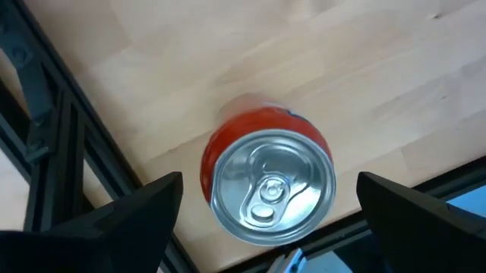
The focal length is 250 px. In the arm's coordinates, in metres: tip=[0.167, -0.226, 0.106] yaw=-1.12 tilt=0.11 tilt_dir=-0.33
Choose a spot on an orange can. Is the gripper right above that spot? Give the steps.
Orange can: at (266, 190)
Where the gripper would land: (267, 182)
Offset right in the image ≈ -0.002 m
Offset up in the image ≈ -0.001 m
Image right, in the arm's axes = (cos(yaw), sin(yaw)) = (cos(-1.12), sin(-1.12)) = (0.436, -0.900)
Image up, in the arm's axes = (-sin(yaw), cos(yaw)) = (0.900, 0.436)
Move = offset right × image right + offset up × image up = -0.002 × (0.436, -0.900) + (-0.001) × (0.900, 0.436) = (-0.002, 0.001) m
New position = tip + move = (0.167, -0.226) + (-0.002, 0.001) = (0.165, -0.225) m
Distance to move = √((-0.002)² + 0.001²) = 0.002 m
Lined up (within 0.02 m)? 0.002 < 0.02, so yes
